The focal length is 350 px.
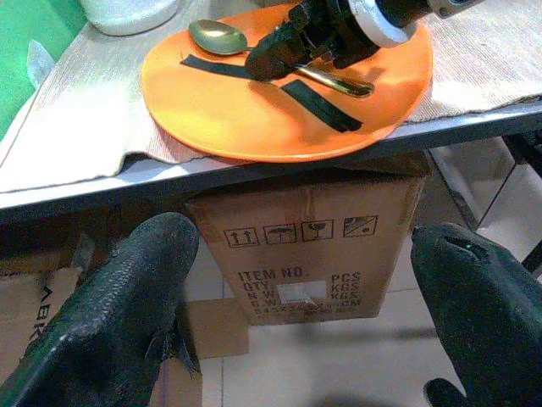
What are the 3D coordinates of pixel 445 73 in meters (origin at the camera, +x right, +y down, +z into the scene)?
(0.129, -0.099, 0.263)

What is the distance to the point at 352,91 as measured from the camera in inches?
9.96

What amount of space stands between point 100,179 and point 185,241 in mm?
194

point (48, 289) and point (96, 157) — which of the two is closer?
point (96, 157)

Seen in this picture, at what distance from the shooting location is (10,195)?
0.259 metres

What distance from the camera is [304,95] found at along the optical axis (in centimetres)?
26.1

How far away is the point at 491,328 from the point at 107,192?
0.246 meters

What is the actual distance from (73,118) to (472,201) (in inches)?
36.64

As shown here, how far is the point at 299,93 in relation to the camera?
0.863ft

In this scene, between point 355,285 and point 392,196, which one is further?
point 355,285

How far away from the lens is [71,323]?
56mm

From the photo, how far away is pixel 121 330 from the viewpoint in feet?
0.201

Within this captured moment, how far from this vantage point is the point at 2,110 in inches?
11.95

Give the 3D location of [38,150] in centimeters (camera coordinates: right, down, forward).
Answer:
(-19.5, -4.4, 28.3)

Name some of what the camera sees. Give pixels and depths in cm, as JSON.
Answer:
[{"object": "cardboard box", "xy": [305, 254], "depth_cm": 57.2}]

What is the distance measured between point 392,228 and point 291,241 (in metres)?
0.154

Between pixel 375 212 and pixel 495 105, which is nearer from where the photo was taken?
pixel 495 105

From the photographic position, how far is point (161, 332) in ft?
0.254
